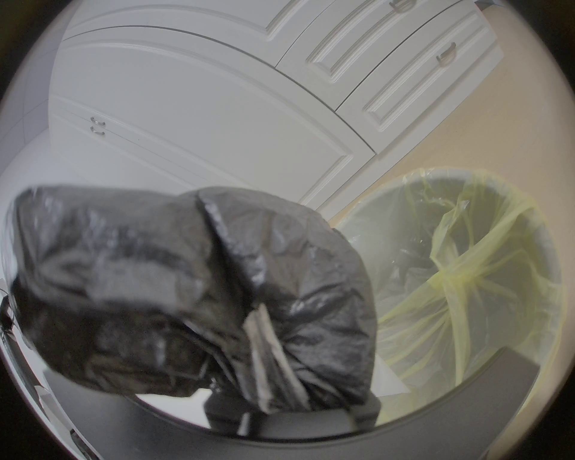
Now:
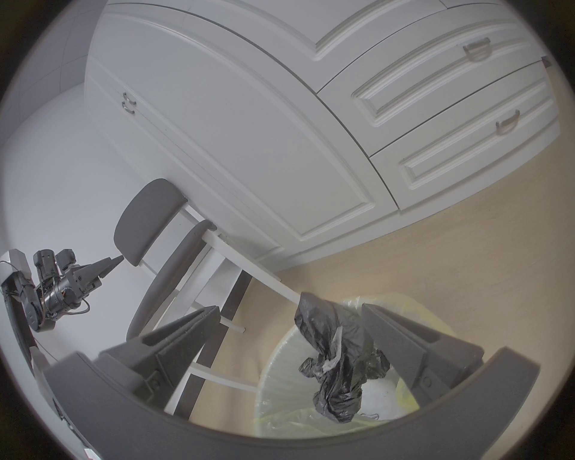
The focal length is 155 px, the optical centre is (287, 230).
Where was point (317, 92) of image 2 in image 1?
[276, 66]
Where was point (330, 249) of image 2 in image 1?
[323, 216]
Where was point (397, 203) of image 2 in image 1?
[373, 148]
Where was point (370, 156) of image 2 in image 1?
[336, 110]
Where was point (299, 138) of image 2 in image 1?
[269, 110]
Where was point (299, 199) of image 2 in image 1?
[281, 169]
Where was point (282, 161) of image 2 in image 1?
[258, 136]
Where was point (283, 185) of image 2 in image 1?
[263, 160]
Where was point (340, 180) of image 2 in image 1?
[315, 139]
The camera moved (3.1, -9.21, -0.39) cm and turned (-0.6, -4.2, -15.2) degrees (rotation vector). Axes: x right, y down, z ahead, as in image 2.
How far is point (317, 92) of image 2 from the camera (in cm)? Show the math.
Match in image 1: (276, 66)
Lens distortion: too large to triangulate
Depth by eye ≈ 25.2 cm
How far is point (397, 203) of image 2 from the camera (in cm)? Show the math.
Match in image 1: (373, 148)
Lens distortion: too large to triangulate
Depth by eye ≈ 36.7 cm
